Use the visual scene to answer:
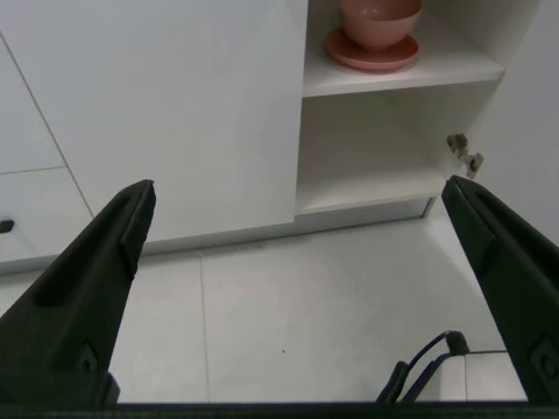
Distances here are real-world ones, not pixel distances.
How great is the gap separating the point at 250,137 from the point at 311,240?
36.0 cm

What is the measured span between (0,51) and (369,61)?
1.824 ft

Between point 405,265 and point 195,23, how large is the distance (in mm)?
672

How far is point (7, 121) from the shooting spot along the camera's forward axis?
0.57 m

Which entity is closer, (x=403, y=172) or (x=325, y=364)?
(x=325, y=364)

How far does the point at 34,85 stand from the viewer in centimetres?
53.7

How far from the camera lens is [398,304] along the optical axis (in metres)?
0.83

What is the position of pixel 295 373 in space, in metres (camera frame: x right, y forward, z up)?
(0.030, 0.725, -0.311)

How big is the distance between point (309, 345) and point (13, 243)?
2.001 feet

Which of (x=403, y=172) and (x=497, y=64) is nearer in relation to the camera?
(x=497, y=64)

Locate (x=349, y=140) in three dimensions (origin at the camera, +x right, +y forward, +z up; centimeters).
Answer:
(18.2, 100.0, 17.8)

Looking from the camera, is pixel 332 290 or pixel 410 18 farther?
pixel 332 290

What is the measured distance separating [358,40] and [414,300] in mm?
545

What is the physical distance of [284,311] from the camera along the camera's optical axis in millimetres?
811

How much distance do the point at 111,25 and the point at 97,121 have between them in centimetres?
15.2

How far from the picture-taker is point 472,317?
31.94 inches

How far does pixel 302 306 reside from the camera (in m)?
0.82

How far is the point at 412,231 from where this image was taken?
3.158 ft

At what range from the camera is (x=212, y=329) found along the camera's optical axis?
30.66 inches

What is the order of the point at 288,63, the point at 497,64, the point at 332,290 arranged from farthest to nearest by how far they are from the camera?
1. the point at 332,290
2. the point at 497,64
3. the point at 288,63

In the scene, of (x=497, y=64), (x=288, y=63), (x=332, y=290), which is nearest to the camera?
(x=288, y=63)

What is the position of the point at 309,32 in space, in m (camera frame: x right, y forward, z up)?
(0.060, 0.790, 0.363)

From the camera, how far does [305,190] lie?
0.89m
